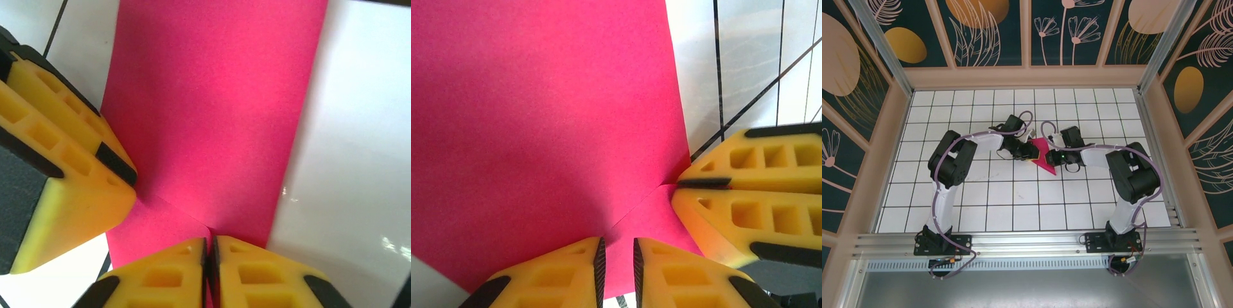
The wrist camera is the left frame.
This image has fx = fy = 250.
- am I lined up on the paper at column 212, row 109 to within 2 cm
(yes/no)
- No
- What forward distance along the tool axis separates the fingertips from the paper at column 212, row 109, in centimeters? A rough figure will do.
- 3 cm
